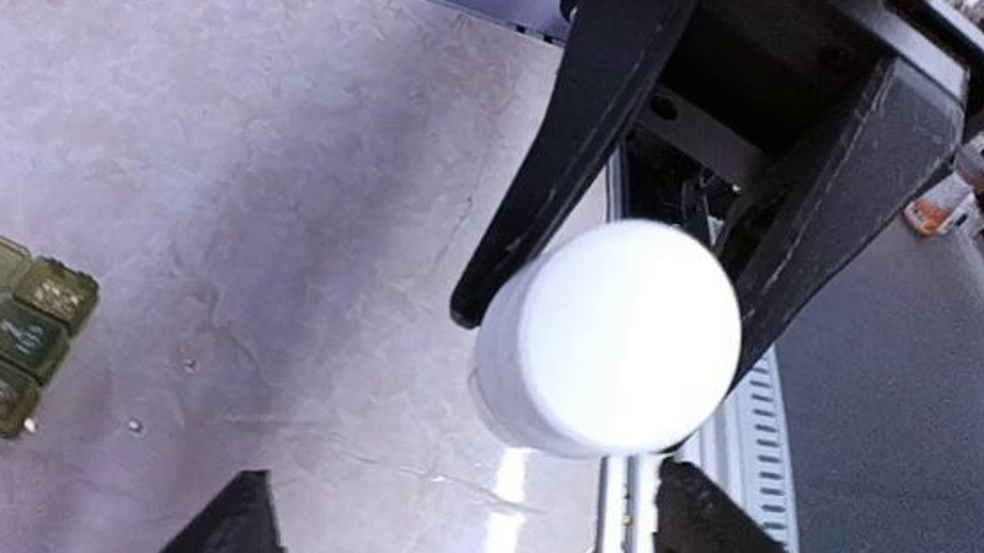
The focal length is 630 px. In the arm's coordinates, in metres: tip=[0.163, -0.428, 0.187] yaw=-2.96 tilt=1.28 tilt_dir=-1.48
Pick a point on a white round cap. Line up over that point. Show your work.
White round cap: pixel (608, 347)
Spot straight below the gripper: (466, 500)
Error right in the picture ≈ 0.004 m
Error up in the picture ≈ 0.003 m
Picture right, in the arm's axes = (cos(yaw), sin(yaw)) = (cos(-2.96), sin(-2.96)) = (-0.984, -0.181)
Picture up, in the arm's axes = (-sin(yaw), cos(yaw)) = (0.181, -0.984)
Move = error right × picture right + error up × picture up = 0.004 × (-0.984, -0.181) + 0.003 × (0.181, -0.984) = (-0.003, -0.004) m
Target = tip + move = (0.163, -0.428) + (-0.003, -0.004) = (0.160, -0.432) m
Distance to move = √((-0.003)² + (-0.004)²) = 0.005 m
Lined up before moving (within 0.02 m)? 0.005 < 0.02, so yes
